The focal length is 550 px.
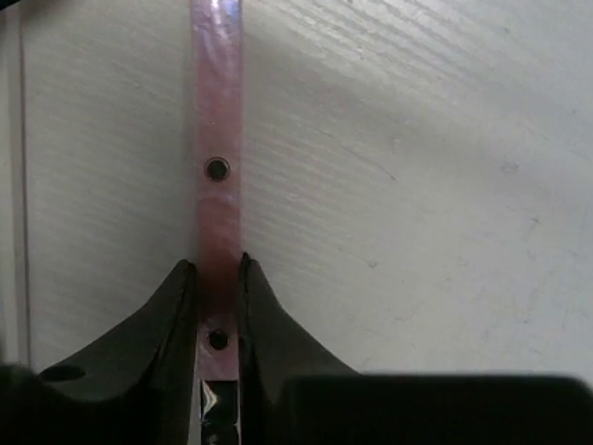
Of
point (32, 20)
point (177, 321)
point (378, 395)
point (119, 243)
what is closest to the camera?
point (378, 395)

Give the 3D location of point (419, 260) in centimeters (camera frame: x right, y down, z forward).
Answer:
(3.3, 1.0, 15.5)

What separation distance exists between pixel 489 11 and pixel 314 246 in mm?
72

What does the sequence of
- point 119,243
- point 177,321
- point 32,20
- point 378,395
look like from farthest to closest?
1. point 119,243
2. point 32,20
3. point 177,321
4. point 378,395

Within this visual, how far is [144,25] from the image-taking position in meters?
0.126

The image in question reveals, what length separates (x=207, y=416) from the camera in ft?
0.493

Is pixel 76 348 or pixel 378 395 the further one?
pixel 76 348

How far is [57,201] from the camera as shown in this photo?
138 millimetres

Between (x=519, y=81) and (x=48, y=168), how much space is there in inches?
4.78

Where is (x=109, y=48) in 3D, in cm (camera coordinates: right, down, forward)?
(-4.5, -4.2, 12.7)

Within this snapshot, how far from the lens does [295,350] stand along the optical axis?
3.38 inches

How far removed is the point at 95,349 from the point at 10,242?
73 mm

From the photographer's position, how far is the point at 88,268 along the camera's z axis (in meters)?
0.145

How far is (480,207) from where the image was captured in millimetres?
151

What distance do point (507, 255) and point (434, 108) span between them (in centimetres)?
4.8

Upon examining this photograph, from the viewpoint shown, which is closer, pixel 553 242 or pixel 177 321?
pixel 177 321

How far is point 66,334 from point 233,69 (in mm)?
88

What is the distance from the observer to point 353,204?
0.147 meters

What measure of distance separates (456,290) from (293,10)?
8.8cm

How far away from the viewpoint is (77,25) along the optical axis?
0.408 ft

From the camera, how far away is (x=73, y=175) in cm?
13.6

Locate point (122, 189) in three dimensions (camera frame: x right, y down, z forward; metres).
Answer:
(-0.045, -0.009, 0.138)

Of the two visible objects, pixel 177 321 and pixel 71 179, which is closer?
pixel 177 321
